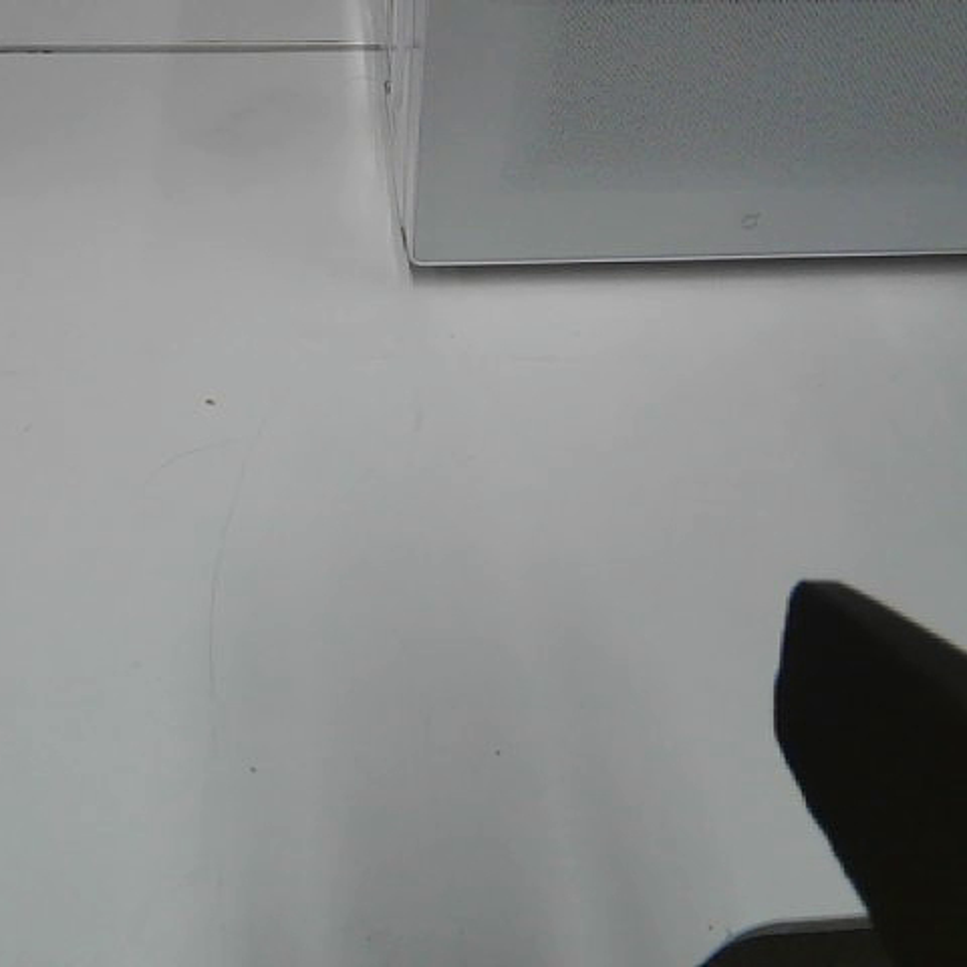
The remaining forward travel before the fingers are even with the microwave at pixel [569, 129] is 15.8 in.
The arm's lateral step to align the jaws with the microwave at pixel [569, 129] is 3.8 in right.
